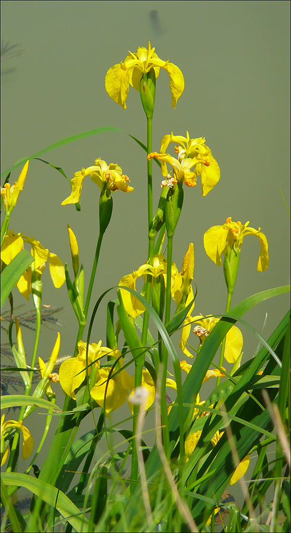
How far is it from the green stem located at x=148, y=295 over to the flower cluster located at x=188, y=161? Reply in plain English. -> Straight line: 15.6 cm.
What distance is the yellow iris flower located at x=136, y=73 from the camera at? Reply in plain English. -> It's about 61.9 cm away.
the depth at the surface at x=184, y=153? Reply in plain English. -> It's 62.8 cm away.
